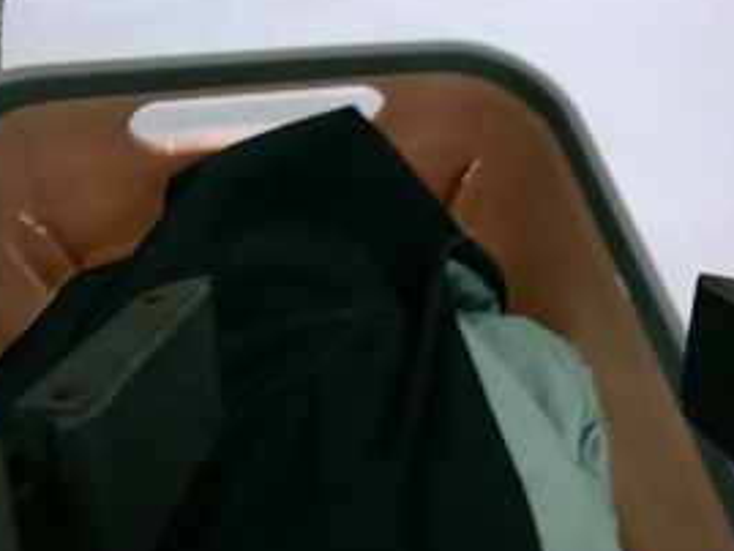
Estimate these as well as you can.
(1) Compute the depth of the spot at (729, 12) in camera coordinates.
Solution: The camera is 38.3 centimeters from the spot at (729, 12).
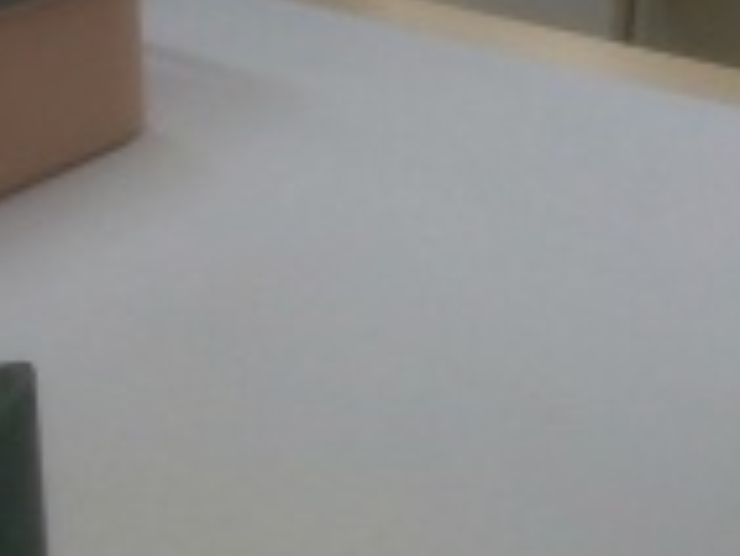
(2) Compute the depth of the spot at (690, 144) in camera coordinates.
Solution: The camera is 49.8 centimeters from the spot at (690, 144).
